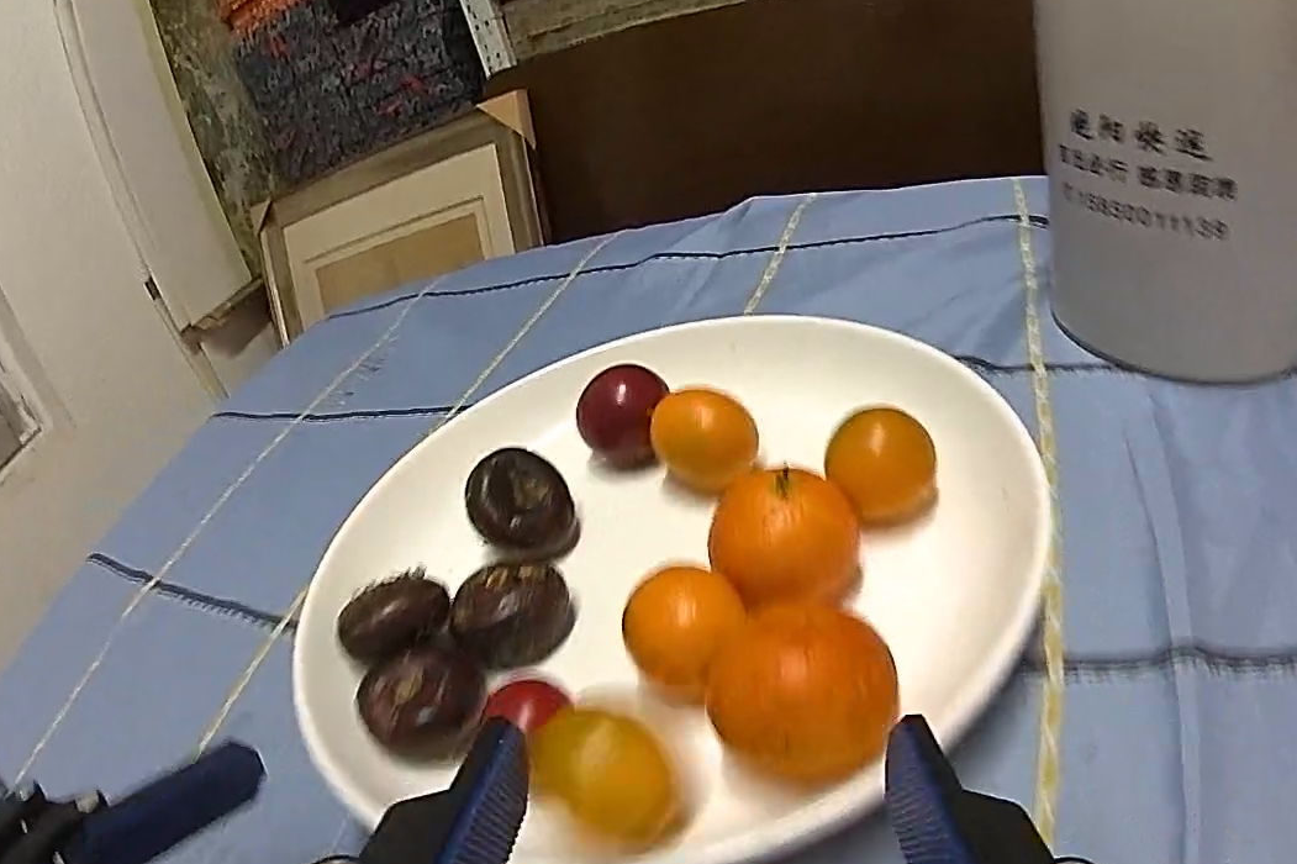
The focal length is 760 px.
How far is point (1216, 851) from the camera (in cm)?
14.6
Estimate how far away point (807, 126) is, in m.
0.96
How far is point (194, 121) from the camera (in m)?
1.08
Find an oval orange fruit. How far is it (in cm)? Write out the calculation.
Pixel: (803, 686)
Endpoints: (767, 771), (843, 612)
Apparent span = √((843 - 767)² + (771 - 612)²) = 176 px
Physical span ≈ 4.1 cm
Depth = focal length · physical span / apparent span = 760 · 4.1 / 176 = 17.7 cm
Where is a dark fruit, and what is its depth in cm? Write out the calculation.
Pixel: (516, 609)
Endpoints: (450, 618), (573, 613)
Apparent span = √((573 - 450)² + (618 - 613)²) = 123 px
Physical span ≈ 4.1 cm
Depth = focal length · physical span / apparent span = 760 · 4.1 / 123 = 25.3 cm
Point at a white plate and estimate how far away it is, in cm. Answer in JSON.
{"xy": [948, 591], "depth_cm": 22.3}
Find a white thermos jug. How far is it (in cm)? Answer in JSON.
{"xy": [1174, 1], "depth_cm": 18.7}
